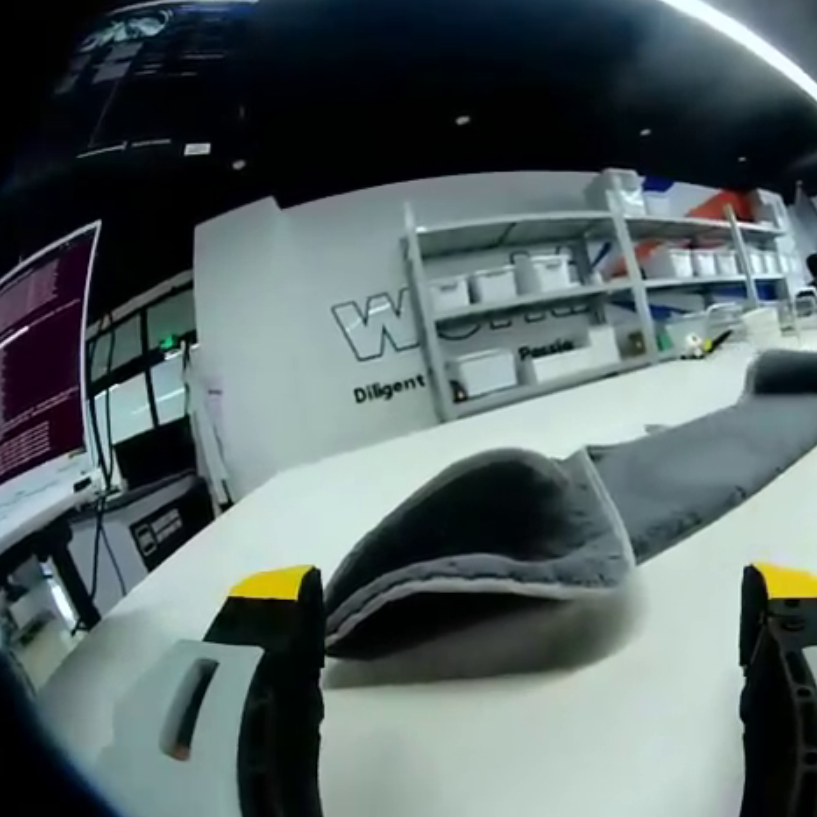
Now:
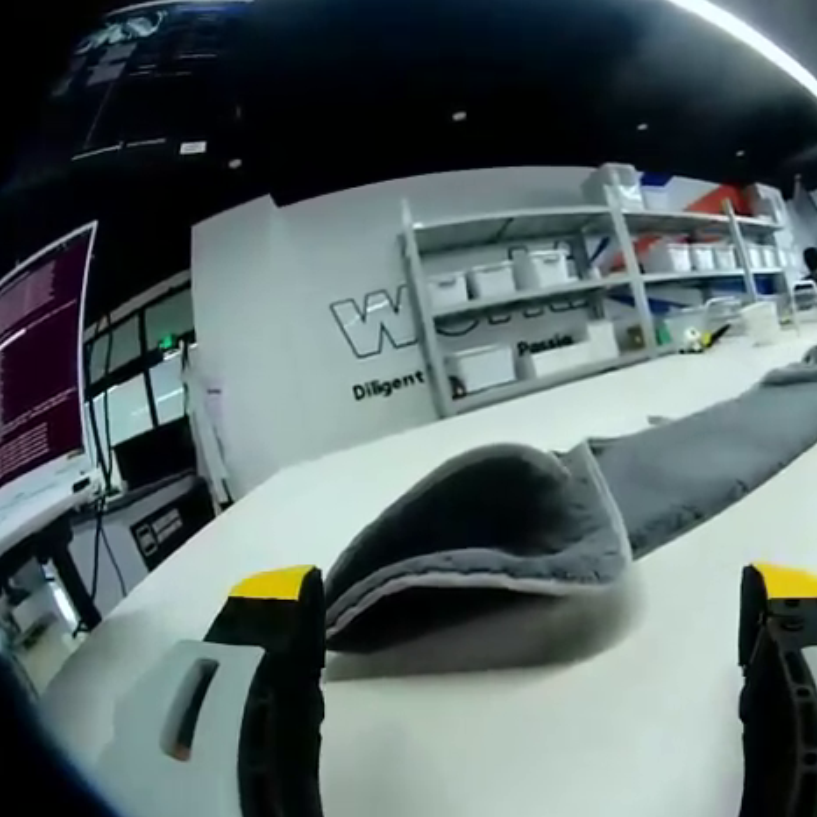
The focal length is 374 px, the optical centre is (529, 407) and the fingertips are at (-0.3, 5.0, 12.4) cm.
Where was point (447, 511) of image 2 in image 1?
[450, 516]
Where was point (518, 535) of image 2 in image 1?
[520, 541]
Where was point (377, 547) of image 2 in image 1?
[379, 553]
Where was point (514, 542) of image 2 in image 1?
[517, 548]
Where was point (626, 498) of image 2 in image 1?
[626, 505]
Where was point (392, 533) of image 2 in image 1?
[394, 539]
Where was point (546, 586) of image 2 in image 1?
[551, 590]
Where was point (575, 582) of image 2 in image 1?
[581, 586]
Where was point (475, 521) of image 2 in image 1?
[479, 526]
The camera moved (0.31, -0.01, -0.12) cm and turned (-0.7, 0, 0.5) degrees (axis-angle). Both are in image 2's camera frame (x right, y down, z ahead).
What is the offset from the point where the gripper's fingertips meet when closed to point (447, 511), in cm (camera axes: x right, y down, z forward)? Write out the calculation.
Same point in image 1: (450, 516)
Lens distortion: small
Corrected for the turn = (450, 516) rotated by (0.7, 0, -0.5) degrees = (451, 512)
Shift in x = 451 − 447 = 4 px, too small to triangulate
Depth by eye ≈ 17.3 cm
Right of the camera ≈ -3.9 cm
Down from the camera ≈ 5.0 cm
From the fingertips = (right, down, depth) − fingertips = (-3.9, 5.0, 17.3) − (-0.3, 5.0, 12.4) = (-3.6, 0.0, 4.9) cm
If I closed now, would that point be between the fingertips? no
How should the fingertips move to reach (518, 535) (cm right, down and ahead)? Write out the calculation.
Same point in image 1: (520, 541)
Lens distortion: small
Corrected for the turn = (520, 541) rotated by (0.7, 0, -0.5) degrees = (521, 536)
Shift in x = 521 − 518 = 3 px, too small to triangulate
Depth by eye ≈ 19.1 cm
Right of the camera ≈ -0.6 cm
Down from the camera ≈ 6.8 cm
From the fingertips = (right, down, depth) − fingertips = (-0.6, 6.8, 19.1) − (-0.3, 5.0, 12.4) = (-0.3, 1.8, 6.7) cm
If I closed now, would that point be between the fingertips? no
